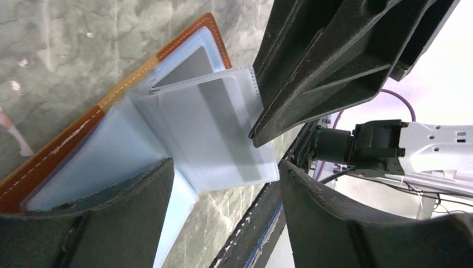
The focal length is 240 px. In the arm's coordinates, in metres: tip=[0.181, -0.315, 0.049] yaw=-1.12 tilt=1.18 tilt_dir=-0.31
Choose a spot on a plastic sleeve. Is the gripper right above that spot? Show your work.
Plastic sleeve: pixel (223, 134)
Where the gripper would land: (226, 163)
Error right in the image ≈ -0.008 m
Error up in the image ≈ 0.020 m
Image right, in the arm's axes = (cos(yaw), sin(yaw)) = (cos(-1.12), sin(-1.12)) = (0.436, -0.900)
Image up, in the arm's axes = (-sin(yaw), cos(yaw)) = (0.900, 0.436)
Move = error right · image right + error up · image up = -0.008 · (0.436, -0.900) + 0.020 · (0.900, 0.436) = (0.015, 0.016) m
New position = tip + move = (0.181, -0.315) + (0.015, 0.016) = (0.196, -0.299) m
Length of the move = √(0.015² + 0.016²) = 0.022 m
Lined up (within 0.02 m)? 0.022 ≥ 0.02, so no
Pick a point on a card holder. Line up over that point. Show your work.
Card holder: pixel (120, 89)
Where the gripper would land: (226, 163)
Error right in the image ≈ -0.044 m
Error up in the image ≈ 0.044 m
Image right, in the arm's axes = (cos(yaw), sin(yaw)) = (cos(-1.12), sin(-1.12)) = (0.436, -0.900)
Image up, in the arm's axes = (-sin(yaw), cos(yaw)) = (0.900, 0.436)
Move = error right · image right + error up · image up = -0.044 · (0.436, -0.900) + 0.044 · (0.900, 0.436) = (0.020, 0.059) m
New position = tip + move = (0.181, -0.315) + (0.020, 0.059) = (0.201, -0.256) m
Length of the move = √(0.020² + 0.059²) = 0.062 m
Lined up to begin with (within 0.02 m)? 0.062 ≥ 0.02, so no
